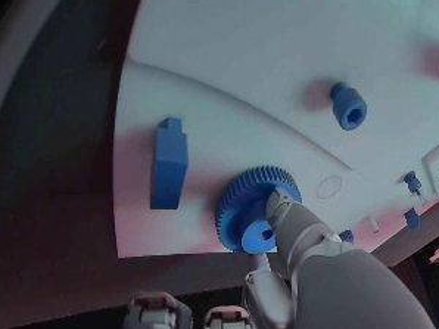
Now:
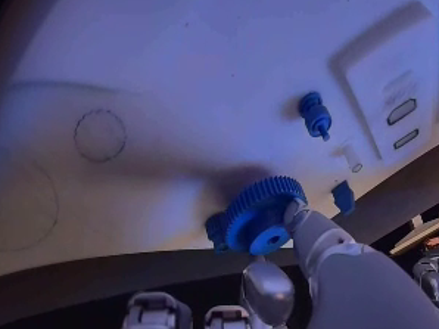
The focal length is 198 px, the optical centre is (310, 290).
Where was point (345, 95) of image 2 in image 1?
[424, 167]
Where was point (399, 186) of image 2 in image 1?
out of view
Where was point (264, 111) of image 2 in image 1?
[390, 179]
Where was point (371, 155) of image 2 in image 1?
[430, 191]
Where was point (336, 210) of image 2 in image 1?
[403, 225]
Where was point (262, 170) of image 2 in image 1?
[378, 205]
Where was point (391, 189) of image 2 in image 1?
[438, 208]
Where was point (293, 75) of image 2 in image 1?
[406, 164]
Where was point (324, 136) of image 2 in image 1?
[418, 193]
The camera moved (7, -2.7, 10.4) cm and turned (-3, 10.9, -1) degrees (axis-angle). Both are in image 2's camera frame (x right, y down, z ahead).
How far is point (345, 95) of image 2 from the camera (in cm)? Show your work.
In image 1: (424, 167)
Lens distortion: too large to triangulate
Estimated depth ≈ 9.0 cm
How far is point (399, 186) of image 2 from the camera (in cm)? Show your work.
In image 1: out of view, so can't triangulate
Estimated depth ≈ 26.1 cm
